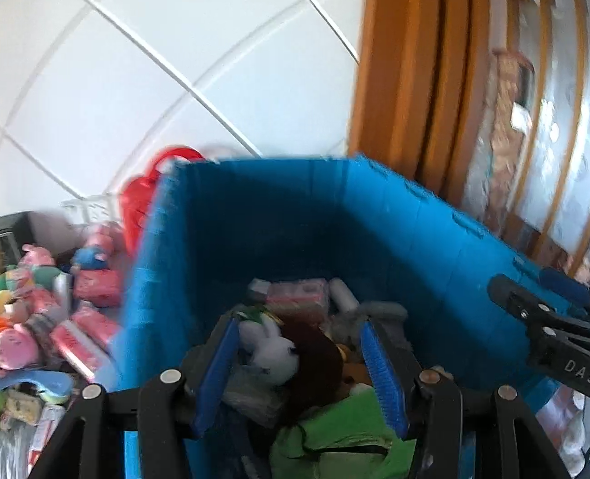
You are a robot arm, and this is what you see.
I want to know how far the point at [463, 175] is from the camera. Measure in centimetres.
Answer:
Roughly 86.6 cm.
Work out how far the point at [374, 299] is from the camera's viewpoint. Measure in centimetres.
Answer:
Roughly 52.8 cm.
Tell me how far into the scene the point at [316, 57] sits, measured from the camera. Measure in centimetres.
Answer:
Roughly 65.0 cm.
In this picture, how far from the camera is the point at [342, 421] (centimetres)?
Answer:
Roughly 25.6 cm.
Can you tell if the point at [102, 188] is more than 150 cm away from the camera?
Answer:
No.
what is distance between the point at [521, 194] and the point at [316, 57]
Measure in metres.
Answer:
Roughly 1.066 m.
